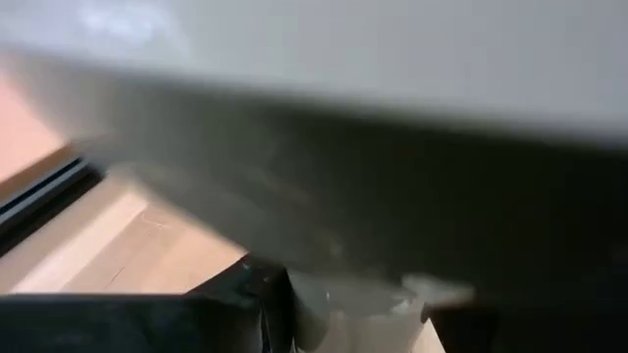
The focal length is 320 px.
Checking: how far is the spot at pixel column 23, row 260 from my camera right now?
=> approximately 0.198 m
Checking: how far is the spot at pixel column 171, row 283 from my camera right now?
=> approximately 0.193 m
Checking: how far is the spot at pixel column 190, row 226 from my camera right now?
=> approximately 0.229 m
